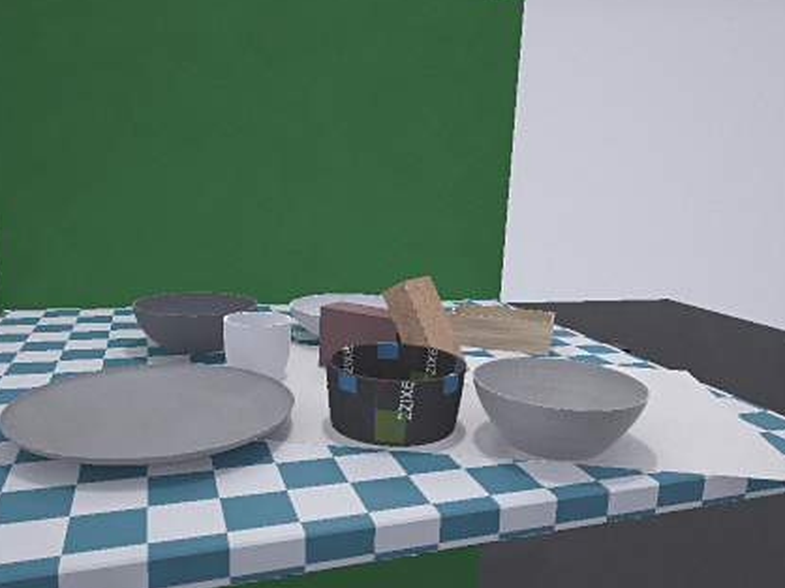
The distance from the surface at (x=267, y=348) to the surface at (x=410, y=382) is 22.3 centimetres.
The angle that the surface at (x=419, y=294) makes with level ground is 61°.
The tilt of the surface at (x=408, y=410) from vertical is 6°.
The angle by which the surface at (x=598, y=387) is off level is 64°.
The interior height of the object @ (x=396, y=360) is 5.8 centimetres.
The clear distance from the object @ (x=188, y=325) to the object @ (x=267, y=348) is 3.3 centimetres.
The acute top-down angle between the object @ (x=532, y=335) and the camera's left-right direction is 16°.
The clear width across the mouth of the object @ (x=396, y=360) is 12.2 centimetres.
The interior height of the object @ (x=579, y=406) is 5.3 centimetres.
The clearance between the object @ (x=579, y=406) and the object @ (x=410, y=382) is 0.7 centimetres.
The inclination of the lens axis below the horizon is 10°.
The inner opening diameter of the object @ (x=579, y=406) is 15.5 centimetres.
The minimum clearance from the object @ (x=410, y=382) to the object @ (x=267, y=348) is 10.0 centimetres.
